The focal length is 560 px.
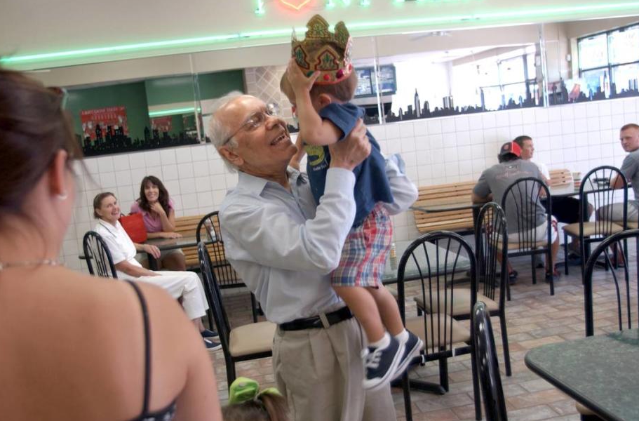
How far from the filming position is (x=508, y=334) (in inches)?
144

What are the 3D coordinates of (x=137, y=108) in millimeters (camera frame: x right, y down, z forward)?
(-1848, -1038, 5666)

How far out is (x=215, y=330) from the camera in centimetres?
446

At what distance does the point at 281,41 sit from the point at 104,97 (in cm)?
190

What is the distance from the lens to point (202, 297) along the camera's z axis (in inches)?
163

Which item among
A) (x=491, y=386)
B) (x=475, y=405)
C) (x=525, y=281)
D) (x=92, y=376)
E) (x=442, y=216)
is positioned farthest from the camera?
(x=442, y=216)

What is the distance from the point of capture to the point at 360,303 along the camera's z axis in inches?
59.1

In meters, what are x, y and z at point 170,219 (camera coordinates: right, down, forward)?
(-1.36, 0.08, 5.05)

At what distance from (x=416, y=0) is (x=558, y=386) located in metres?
5.33

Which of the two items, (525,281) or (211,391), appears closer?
(211,391)

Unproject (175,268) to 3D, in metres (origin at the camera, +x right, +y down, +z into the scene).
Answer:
(-1.28, 0.52, 4.96)

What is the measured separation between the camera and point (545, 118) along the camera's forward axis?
243 inches

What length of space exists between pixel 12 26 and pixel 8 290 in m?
5.84

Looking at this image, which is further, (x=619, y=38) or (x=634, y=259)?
(x=619, y=38)

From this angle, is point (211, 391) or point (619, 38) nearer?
point (211, 391)

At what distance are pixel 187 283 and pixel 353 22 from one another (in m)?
3.37

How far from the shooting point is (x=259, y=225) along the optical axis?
1.35m

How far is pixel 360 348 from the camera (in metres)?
1.55

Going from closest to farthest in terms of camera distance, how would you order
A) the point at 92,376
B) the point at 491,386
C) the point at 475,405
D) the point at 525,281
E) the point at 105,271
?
1. the point at 92,376
2. the point at 491,386
3. the point at 475,405
4. the point at 105,271
5. the point at 525,281

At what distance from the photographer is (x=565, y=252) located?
492 centimetres

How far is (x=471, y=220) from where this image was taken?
231 inches

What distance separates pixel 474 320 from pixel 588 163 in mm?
5764

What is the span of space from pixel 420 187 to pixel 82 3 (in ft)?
12.8
